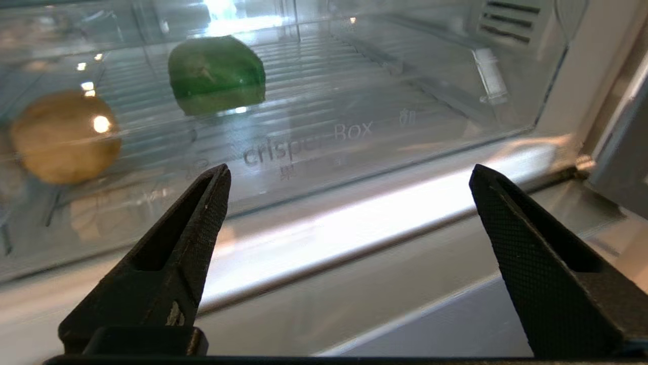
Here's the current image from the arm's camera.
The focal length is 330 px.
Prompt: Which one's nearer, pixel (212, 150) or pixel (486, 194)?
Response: pixel (486, 194)

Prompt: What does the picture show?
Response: A gripper in front of a clear crisper drawer in a fridge, with a green item that looks like a pepper and a round yellow-orange item visible in the drawer.

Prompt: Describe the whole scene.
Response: The view is tilted and looks at a transparent drawer marked "crisper Box" inside what appears to be a refrigerator. A shiny green item and a round yellow-orange one can be seen towards the left of the drawer. Two dark gripper fingers reach in from the bottom of the photo, with pale fridge surfaces behind them.

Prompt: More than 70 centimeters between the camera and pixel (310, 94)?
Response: no

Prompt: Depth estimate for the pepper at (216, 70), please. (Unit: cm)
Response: 26.5 centimeters

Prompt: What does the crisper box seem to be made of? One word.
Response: Plastic

